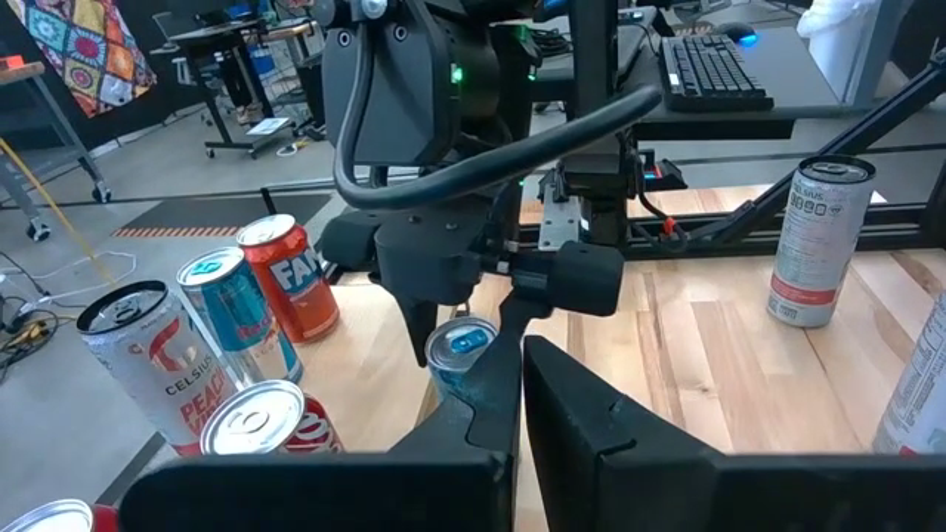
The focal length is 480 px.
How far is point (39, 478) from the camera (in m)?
1.56
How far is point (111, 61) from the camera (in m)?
4.75
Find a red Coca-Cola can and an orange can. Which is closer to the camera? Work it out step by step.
Red Coca-Cola can: at (271, 420), depth ≈ 25.0 cm
Orange can: at (274, 238), depth ≈ 43.2 cm
Depths: 25.0 < 43.2
Answer: red Coca-Cola can
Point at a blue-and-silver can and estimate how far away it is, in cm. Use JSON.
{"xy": [218, 282], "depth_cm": 36.4}
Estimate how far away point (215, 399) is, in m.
0.34
